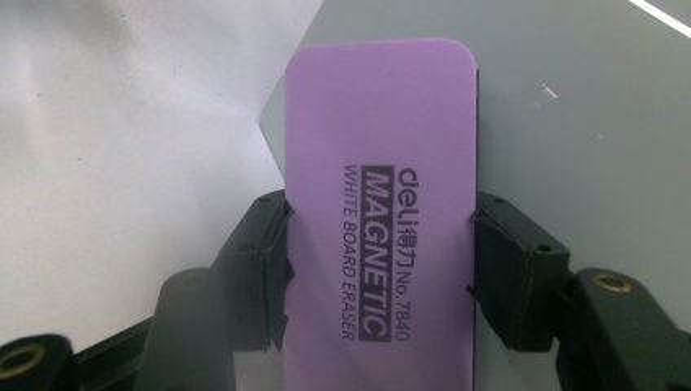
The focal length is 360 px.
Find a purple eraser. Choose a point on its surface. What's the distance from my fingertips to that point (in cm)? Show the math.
Where the fingertips would meet: pixel (373, 215), depth ≈ 11.2 cm
Purple eraser: pixel (382, 95), depth ≈ 8.3 cm
Ahead = object depth - fingertip depth = 8.3 - 11.2 = -2.9 cm
Right of the fingertips ≈ 0.0 cm
Down from the fingertips ≈ -3.0 cm
Total distance = √(ahead² + right² + down²) = √((-2.9)² + 0.0² + (-3.0)²) = 4.2 cm
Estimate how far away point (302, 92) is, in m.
0.087
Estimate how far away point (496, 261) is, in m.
0.073
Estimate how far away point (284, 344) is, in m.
0.084
